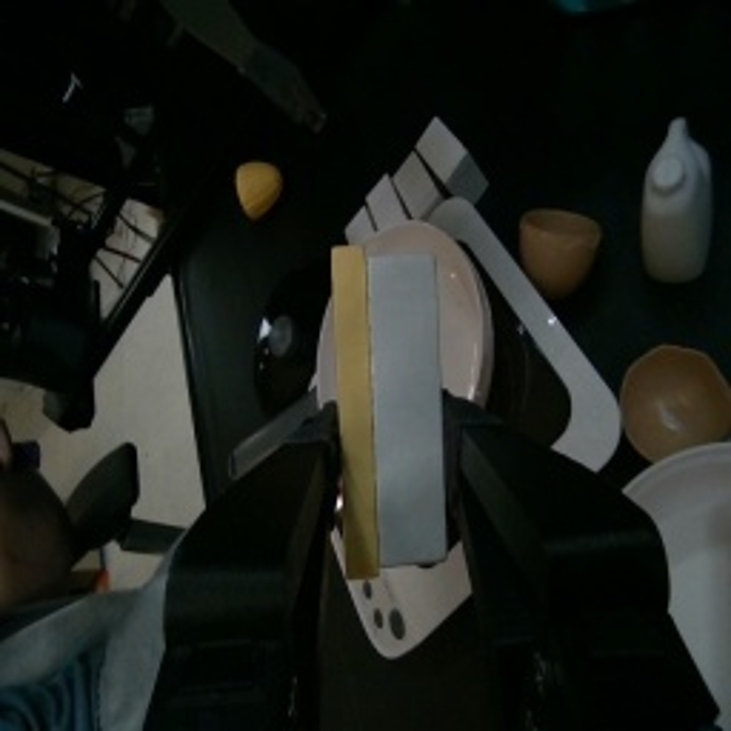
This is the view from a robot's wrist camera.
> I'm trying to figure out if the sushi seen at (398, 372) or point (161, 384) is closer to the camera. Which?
The sushi seen at (398, 372), it seems.
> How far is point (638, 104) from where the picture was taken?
It's 9.9 inches away.
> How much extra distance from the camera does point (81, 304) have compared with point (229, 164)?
Around 4.4 inches deeper.
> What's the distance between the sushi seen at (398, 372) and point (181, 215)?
Close to 18.8 inches.
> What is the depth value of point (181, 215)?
I'd say 20.5 inches.
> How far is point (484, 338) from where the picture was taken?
8.5 inches, roughly.
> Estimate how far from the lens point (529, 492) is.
3.4 inches from the camera.
